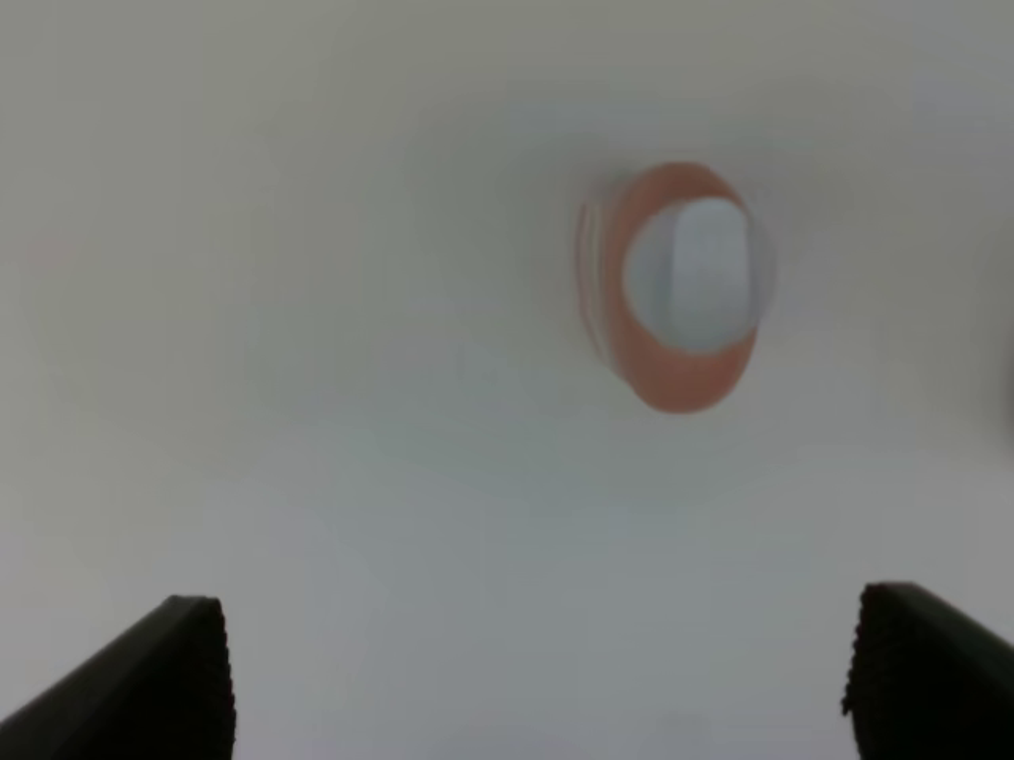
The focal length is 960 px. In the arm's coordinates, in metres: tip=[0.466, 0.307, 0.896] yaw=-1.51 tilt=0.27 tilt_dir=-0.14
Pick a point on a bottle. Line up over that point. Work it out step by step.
Bottle: at (683, 285)
Spot straight below the gripper: (494, 412)
Error right in the image ≈ 0.031 m
Error up in the image ≈ 0.041 m
Image right, in the arm's axes = (cos(yaw), sin(yaw)) = (cos(-1.51), sin(-1.51)) = (0.061, -0.998)
Image up, in the arm's axes = (-sin(yaw), cos(yaw)) = (0.998, 0.061)
Move = error right · image right + error up · image up = 0.031 · (0.061, -0.998) + 0.041 · (0.998, 0.061) = (0.043, -0.028) m
New position = tip + move = (0.466, 0.307) + (0.043, -0.028) = (0.509, 0.279) m
Length of the move = √(0.043² + (-0.028)²) = 0.051 m
Already lined up (within 0.02 m)? 0.051 ≥ 0.02, so no
